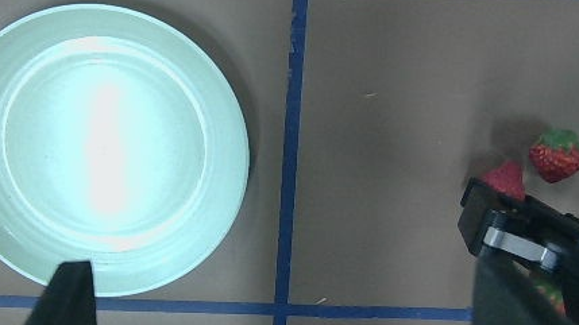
A vertical line starts at the photo's centre and slides sideways. To reach a side edge without ever crossing the strawberry at (x=558, y=153), which way should it slide, left or right? Answer in JSON. -> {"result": "left"}
Suppose the arm on whichever side of the frame is closer handles the plate at (x=96, y=135). Is that the left-side arm? Answer in JSON. -> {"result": "yes"}
